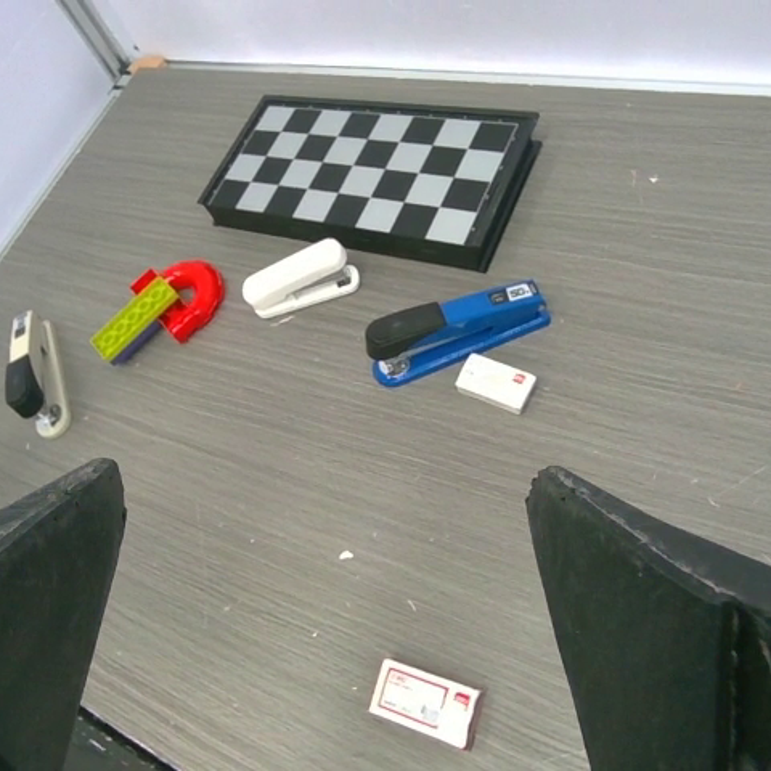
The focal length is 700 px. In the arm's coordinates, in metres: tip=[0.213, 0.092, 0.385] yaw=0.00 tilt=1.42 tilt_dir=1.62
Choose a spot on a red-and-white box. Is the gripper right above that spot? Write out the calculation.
Red-and-white box: at (420, 699)
Where the gripper would land: (510, 695)
Gap right in the picture ≈ -0.058 m
Gap up in the picture ≈ -0.001 m
Picture right, in the arm's axes = (cos(yaw), sin(yaw)) = (cos(0.00), sin(0.00)) = (1.000, 0.000)
Picture up, in the arm's axes = (-sin(yaw), cos(yaw)) = (0.000, 1.000)
Move = gap right × picture right + gap up × picture up = -0.058 × (1.000, 0.000) + (-0.001) × (0.000, 1.000) = (-0.058, -0.001) m
Target = tip + move = (0.213, 0.092) + (-0.058, -0.001) = (0.155, 0.091) m
Distance to move = √((-0.058)² + (-0.001)²) = 0.058 m
Lined up (within 0.02 m)? 0.058 ≥ 0.02, so no
